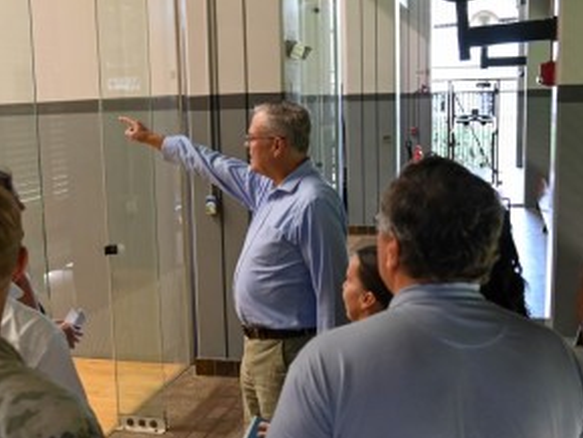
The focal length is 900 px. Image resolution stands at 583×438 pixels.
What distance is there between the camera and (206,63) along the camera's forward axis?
499 cm

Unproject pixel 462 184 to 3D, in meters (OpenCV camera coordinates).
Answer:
(0.26, -0.05, 1.44)

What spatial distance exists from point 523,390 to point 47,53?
10.6 ft

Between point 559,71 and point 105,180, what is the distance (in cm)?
212

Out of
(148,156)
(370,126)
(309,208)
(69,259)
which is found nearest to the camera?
(309,208)

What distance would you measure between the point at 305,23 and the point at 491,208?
610 centimetres

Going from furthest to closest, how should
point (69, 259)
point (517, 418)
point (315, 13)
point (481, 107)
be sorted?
1. point (481, 107)
2. point (315, 13)
3. point (69, 259)
4. point (517, 418)

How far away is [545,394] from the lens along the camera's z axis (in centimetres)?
142

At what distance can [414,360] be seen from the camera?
1.36 m

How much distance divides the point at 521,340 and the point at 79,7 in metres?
3.29

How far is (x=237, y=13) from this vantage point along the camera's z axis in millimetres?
4946

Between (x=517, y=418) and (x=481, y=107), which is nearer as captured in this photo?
(x=517, y=418)

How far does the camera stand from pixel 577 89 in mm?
4252

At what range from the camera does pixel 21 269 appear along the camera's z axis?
1.37 meters

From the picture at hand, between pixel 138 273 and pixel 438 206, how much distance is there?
10.8 feet

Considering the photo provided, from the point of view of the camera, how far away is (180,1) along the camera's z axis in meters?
4.98

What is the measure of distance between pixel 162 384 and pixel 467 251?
3594mm

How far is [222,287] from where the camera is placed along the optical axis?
5.17 metres

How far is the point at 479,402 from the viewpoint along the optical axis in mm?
1366

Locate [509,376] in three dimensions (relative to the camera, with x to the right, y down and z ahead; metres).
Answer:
(0.33, 0.24, 1.39)

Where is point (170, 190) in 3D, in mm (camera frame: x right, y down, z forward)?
(-669, -155, 4946)

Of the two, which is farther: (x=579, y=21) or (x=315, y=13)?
(x=315, y=13)

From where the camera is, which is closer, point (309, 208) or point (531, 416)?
point (531, 416)
